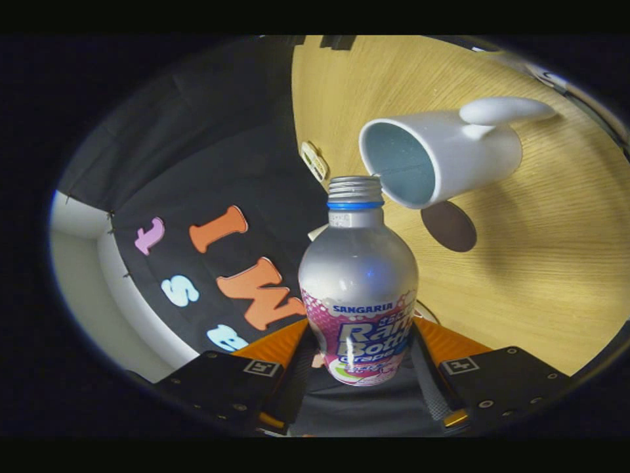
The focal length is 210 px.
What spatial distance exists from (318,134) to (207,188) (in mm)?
492

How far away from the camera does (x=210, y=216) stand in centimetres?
70.0

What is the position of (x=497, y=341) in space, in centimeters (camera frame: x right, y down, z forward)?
(24.8, 17.1, 18.4)

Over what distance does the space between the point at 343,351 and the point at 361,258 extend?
0.200 feet

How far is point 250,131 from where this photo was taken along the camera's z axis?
25.23 inches

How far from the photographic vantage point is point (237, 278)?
75.3cm

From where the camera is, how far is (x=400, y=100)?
0.461 feet

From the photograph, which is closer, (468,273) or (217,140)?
(468,273)

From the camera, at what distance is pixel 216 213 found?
0.699 meters

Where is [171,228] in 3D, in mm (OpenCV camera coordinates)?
(-566, -43, 701)

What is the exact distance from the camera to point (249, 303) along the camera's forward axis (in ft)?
2.556

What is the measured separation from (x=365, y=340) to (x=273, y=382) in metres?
0.052

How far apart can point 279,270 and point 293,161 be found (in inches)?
17.07

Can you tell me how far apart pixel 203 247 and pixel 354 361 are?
2.485ft

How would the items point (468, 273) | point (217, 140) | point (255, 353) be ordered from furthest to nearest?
point (217, 140), point (468, 273), point (255, 353)

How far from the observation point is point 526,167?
72 mm

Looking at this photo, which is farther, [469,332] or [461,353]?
[469,332]

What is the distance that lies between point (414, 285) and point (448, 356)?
45 mm

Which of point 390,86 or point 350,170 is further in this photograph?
point 350,170

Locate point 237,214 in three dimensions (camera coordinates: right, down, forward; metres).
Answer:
(-0.271, -0.087, 0.707)

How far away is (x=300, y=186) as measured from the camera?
0.701 metres

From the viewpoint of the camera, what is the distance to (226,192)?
0.688m

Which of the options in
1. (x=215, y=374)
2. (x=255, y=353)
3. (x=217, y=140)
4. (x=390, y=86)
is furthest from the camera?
(x=217, y=140)
